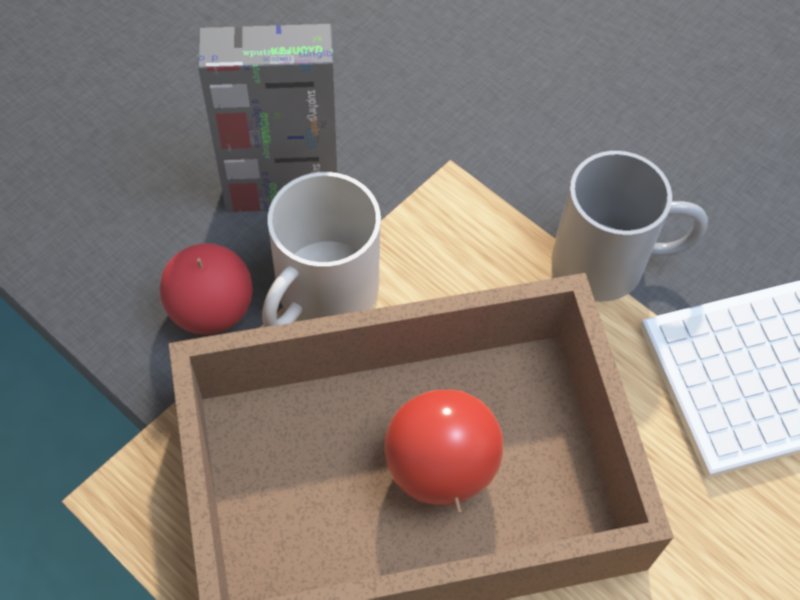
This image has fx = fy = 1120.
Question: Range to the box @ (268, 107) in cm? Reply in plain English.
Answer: Around 80.4 cm.

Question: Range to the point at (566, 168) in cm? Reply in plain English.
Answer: Around 94.8 cm.

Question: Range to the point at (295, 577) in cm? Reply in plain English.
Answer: Around 76.6 cm.

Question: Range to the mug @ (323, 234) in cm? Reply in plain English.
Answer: Around 89.0 cm.

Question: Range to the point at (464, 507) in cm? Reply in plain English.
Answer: Around 79.4 cm.

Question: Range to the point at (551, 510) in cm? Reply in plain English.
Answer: Around 79.5 cm.

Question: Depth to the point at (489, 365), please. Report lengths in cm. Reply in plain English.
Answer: Looks like 85.0 cm.

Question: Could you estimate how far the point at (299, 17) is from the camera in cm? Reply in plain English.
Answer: Roughly 102.4 cm.

